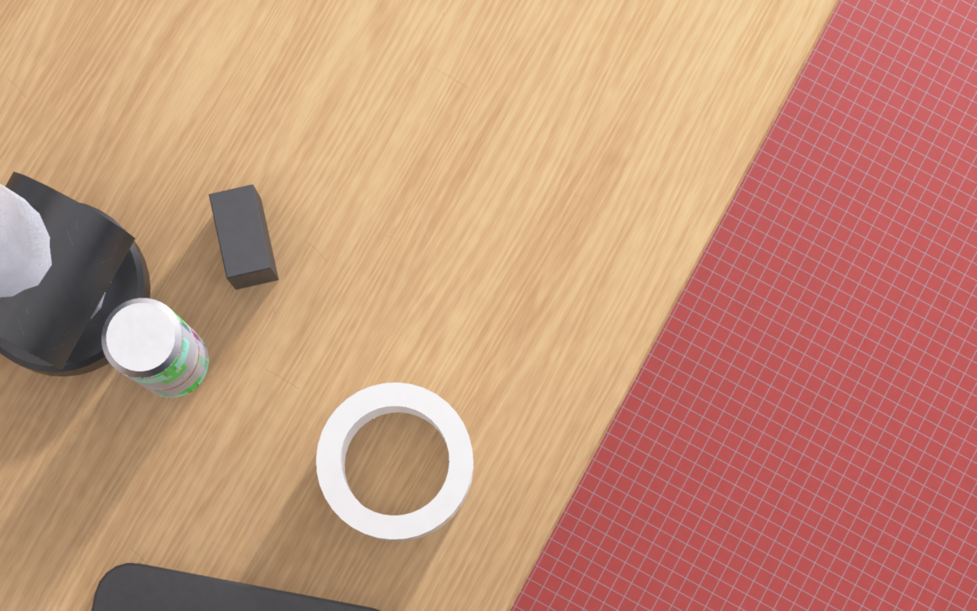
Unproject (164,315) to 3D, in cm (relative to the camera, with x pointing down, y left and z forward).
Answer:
(0.7, 21.2, 131.7)

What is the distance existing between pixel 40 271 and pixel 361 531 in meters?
0.280

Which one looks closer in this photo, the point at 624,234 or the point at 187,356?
the point at 187,356

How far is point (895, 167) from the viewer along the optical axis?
7.052ft

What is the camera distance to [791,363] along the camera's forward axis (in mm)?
2118

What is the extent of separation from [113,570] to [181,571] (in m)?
0.048

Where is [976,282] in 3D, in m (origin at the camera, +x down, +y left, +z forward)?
(-0.024, -0.518, 2.131)

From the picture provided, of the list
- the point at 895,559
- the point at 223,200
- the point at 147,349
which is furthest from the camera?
the point at 895,559

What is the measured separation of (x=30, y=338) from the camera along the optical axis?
1.319 metres

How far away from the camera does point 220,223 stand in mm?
1409

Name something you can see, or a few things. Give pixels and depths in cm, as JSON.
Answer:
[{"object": "can", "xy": [155, 347], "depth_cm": 131.3}]

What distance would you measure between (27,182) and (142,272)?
0.124 meters

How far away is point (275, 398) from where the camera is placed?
1443 millimetres

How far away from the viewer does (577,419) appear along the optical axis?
144.0 centimetres

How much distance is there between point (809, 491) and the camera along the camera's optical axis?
6.885 ft

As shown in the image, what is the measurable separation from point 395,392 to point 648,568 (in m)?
0.760

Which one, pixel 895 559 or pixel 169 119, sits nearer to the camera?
pixel 169 119

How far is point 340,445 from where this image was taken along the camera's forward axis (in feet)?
4.560
